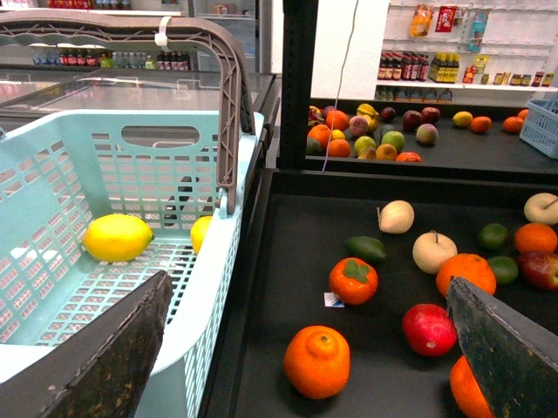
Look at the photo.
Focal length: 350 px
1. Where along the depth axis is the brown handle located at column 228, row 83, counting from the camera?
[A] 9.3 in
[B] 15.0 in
A
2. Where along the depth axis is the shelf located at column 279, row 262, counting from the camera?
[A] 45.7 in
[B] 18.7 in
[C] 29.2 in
C
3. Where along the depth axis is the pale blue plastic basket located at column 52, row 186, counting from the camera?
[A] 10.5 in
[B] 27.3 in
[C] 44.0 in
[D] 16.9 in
D
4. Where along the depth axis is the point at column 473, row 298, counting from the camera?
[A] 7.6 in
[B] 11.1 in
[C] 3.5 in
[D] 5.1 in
C
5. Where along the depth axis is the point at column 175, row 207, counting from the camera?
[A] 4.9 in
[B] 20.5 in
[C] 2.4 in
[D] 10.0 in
B
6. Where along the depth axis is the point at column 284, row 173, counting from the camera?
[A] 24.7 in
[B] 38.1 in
B
